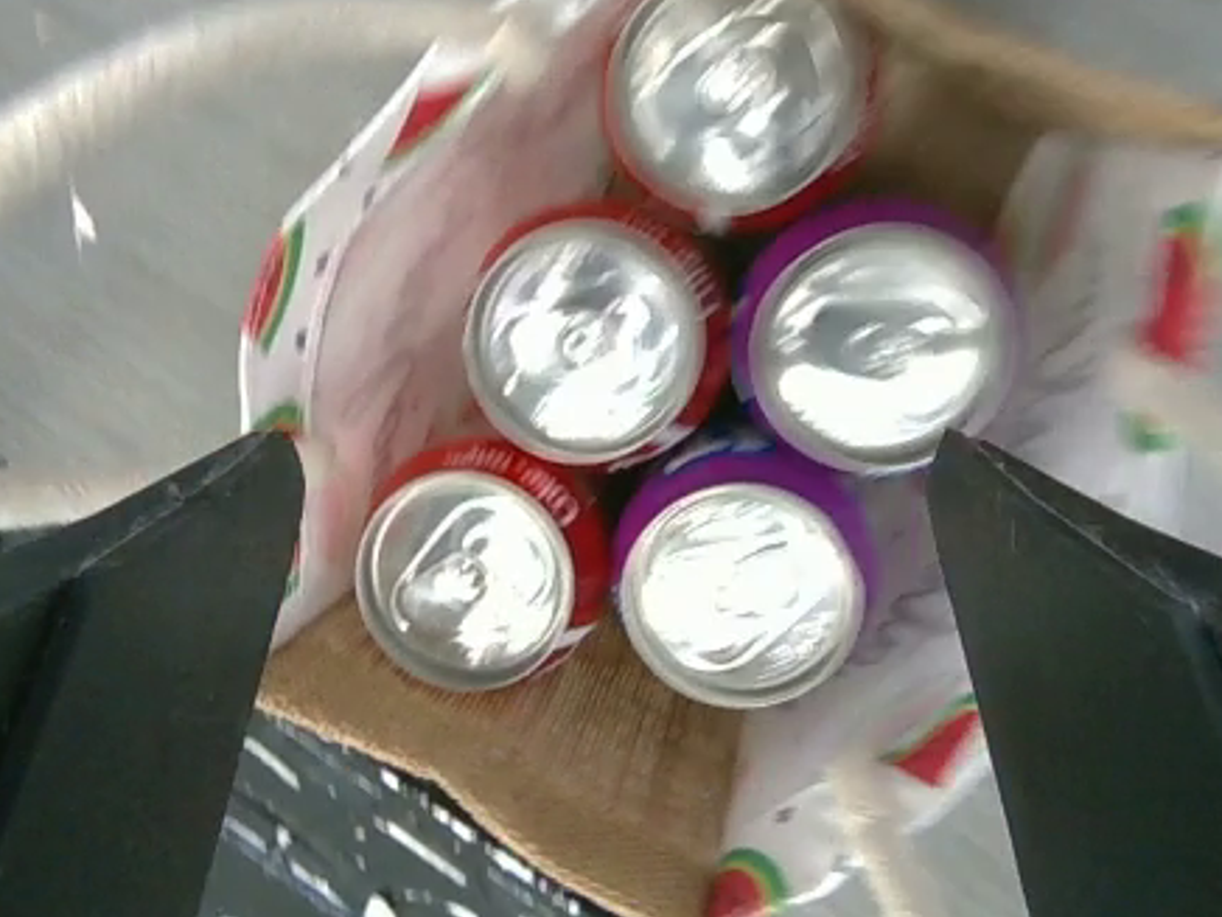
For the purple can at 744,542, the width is 6.1 cm.
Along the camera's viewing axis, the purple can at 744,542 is 25.2 cm out.
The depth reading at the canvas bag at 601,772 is 26.0 cm.
